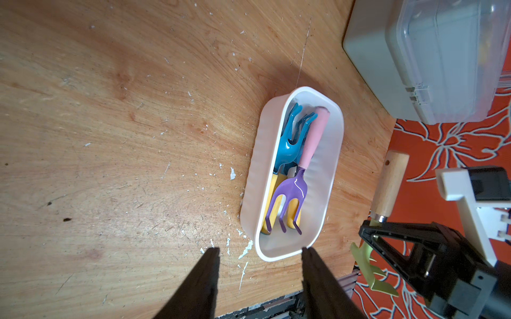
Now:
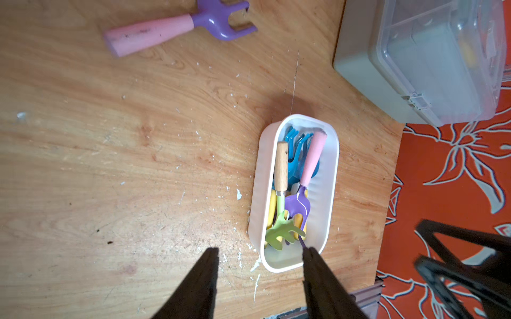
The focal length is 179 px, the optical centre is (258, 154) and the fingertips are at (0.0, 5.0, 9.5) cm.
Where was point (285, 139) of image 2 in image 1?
[288, 117]
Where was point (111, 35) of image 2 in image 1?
out of view
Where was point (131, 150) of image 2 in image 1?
[101, 102]
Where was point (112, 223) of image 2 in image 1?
[71, 195]
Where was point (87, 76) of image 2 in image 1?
out of view
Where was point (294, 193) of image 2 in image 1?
[291, 177]
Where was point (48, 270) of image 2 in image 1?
out of view
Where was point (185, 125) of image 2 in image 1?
[175, 81]
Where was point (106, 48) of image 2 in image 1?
out of view
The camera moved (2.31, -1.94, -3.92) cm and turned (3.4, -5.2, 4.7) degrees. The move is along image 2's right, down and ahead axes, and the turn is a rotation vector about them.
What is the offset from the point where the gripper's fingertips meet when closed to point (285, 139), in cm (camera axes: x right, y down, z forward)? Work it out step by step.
In image 1: (288, 117)
Lens distortion: small
With the camera's turn undone = (288, 117) rotated by (-3.4, 5.2, -4.7) degrees = (302, 124)
Parallax in x = 302 − 285 = 17 px
Pixels from centre = 302 − 258 = 44 px
Depth = (focal length × move right − pixels from centre × move ahead) ÷ parallax = (179 × 2.31 − 44 × (-3.92)) ÷ 17 = (413.49 − (-172.48)) ÷ 17 = 585.97 ÷ 17 = 34.5 cm
Right of the camera ≈ 5.3 cm
Down from the camera ≈ -2.7 cm
From the fingertips = (right, down, depth) − fingertips = (5.3, -2.7, 34.5) − (0.0, 5.0, 9.5) = (5.3, -7.7, 25.0) cm
Between the fingers? no
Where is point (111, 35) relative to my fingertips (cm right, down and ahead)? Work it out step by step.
In image 1: out of view, so can't triangulate
Depth by eye ≈ 19.1 cm
Right of the camera ≈ -15.7 cm
Down from the camera ≈ -11.9 cm
From the fingertips = (right, down, depth) − fingertips = (-15.7, -11.9, 19.1) − (0.0, 5.0, 9.5) = (-15.7, -16.9, 9.6) cm
Between the fingers? no
